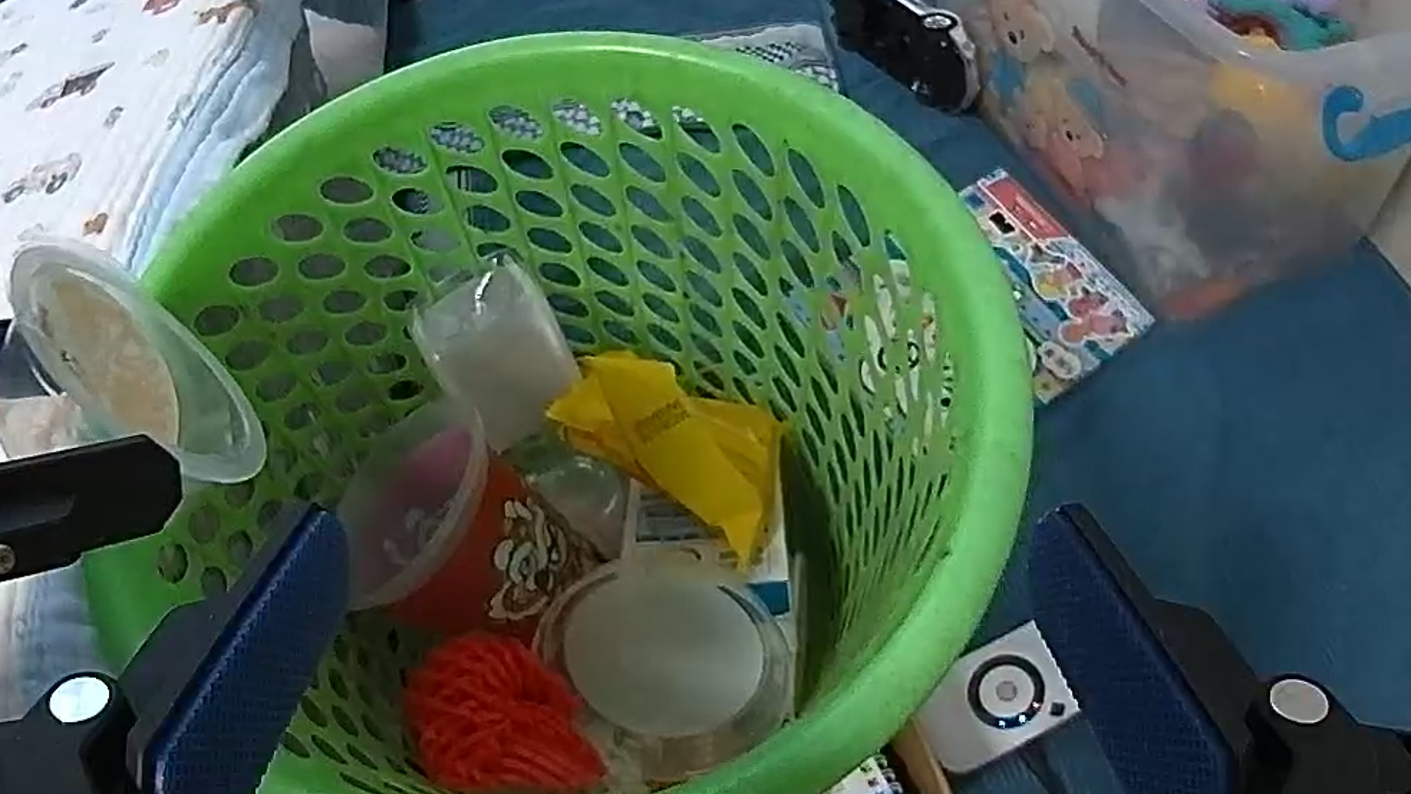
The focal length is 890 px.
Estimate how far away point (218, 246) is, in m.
0.27
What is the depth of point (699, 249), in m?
0.35
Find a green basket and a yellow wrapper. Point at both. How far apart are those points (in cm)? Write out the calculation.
Green basket: at (708, 213), depth ≈ 33.4 cm
Yellow wrapper: at (627, 414), depth ≈ 30.2 cm
Difference across the image ≈ 7.6 cm
Depth difference = 33.4 - 30.2 = 3.2 cm
Total distance = sqrt(difference across the image^2 + depth difference^2) = sqrt(7.6^2 + 3.2^2) = 8.2 cm
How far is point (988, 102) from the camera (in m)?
0.71
